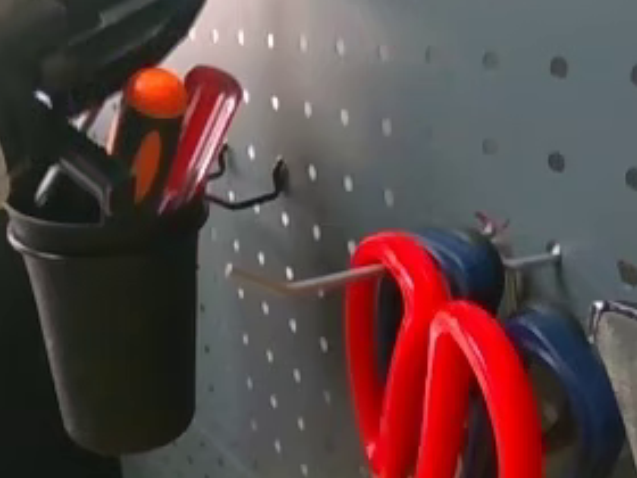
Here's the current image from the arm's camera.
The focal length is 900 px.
[request] quick q: the black cup at pixel (114, 322) farther from cam than the point at (98, 183)?
(a) No (b) Yes
[reply] b
[request] quick q: the red-and-orange screwdriver at pixel (171, 130) farther from cam than the red scissors at pixel (453, 426)?
(a) No (b) Yes
[reply] b
[request] quick q: the point at (449, 190) farther from cam than the point at (635, 381)?
(a) Yes (b) No
[reply] a
[request] quick q: the point at (622, 105) farther from cam than the point at (37, 190)?
(a) Yes (b) No
[reply] b
[request] quick q: the point at (558, 283) farther from cam than the point at (83, 429)?
(a) No (b) Yes
[reply] a
[request] Could you tell me how far apart the red-and-orange screwdriver at pixel (171, 130) and the black cup at pixel (114, 322) really are?
(a) 84 mm (b) 53 mm
[reply] a
